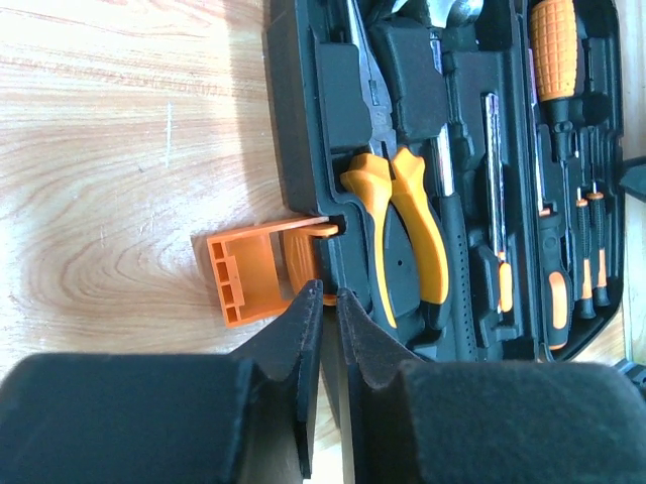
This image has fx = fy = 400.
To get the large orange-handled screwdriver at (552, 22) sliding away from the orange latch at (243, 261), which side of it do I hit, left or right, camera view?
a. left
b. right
a
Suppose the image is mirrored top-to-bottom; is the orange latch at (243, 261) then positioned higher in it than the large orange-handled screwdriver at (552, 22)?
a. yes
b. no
a
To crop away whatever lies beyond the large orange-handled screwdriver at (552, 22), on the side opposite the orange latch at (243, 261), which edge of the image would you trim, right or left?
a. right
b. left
a
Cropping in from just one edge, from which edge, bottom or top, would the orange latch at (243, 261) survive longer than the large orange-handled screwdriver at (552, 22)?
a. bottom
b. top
b
